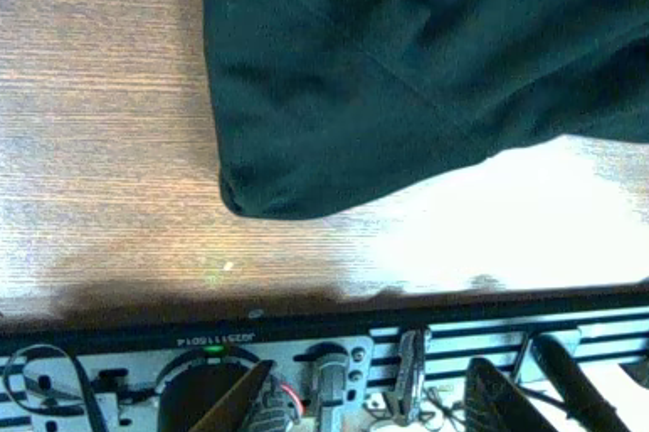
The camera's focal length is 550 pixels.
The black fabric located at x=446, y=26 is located 229 millimeters from the end effector's fingertips.
